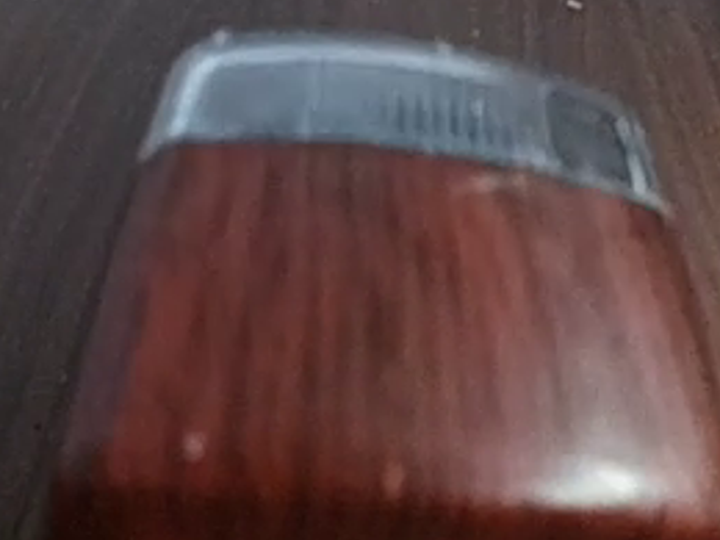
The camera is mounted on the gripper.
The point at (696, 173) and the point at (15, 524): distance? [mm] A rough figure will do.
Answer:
300 mm
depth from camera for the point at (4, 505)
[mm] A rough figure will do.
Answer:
239 mm
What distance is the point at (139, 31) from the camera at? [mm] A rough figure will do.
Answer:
384 mm
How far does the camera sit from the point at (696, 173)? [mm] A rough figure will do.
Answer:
382 mm
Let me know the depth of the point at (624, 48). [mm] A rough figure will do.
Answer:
436 mm
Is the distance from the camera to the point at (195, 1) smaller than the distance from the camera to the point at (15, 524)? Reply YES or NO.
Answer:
NO
